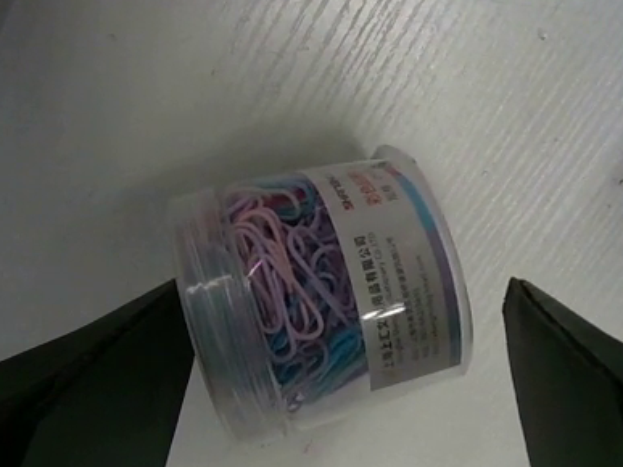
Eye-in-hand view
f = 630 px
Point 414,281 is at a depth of 124 mm.
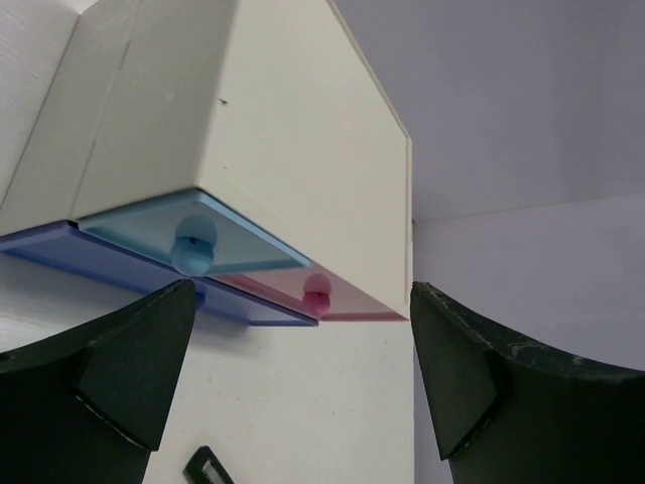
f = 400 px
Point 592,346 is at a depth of 719 mm.
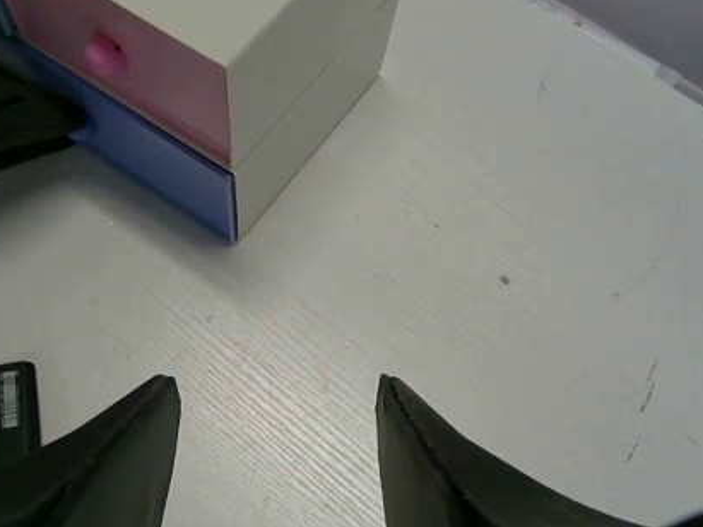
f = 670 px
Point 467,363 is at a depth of 409 mm.
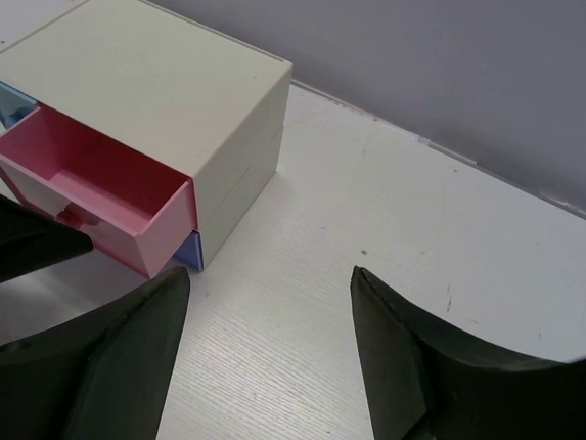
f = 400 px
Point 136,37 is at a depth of 385 mm.
